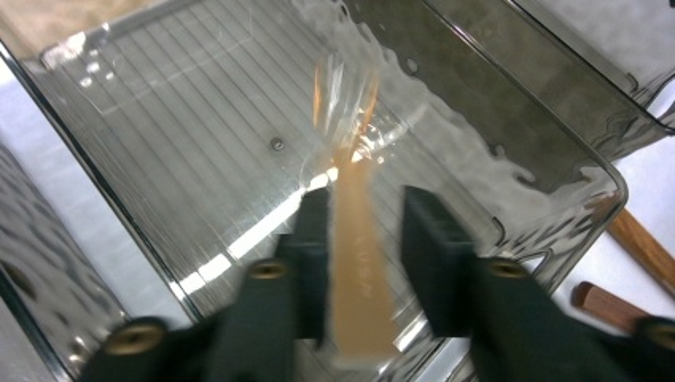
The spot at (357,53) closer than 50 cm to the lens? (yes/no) yes
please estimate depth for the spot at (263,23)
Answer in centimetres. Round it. 23 cm, roughly.
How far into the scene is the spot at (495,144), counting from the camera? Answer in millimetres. About 174 mm.
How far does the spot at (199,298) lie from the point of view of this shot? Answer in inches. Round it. 7 in from the camera.
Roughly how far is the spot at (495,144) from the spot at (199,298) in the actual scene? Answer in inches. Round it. Close to 6 in.
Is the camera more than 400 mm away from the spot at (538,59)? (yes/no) no
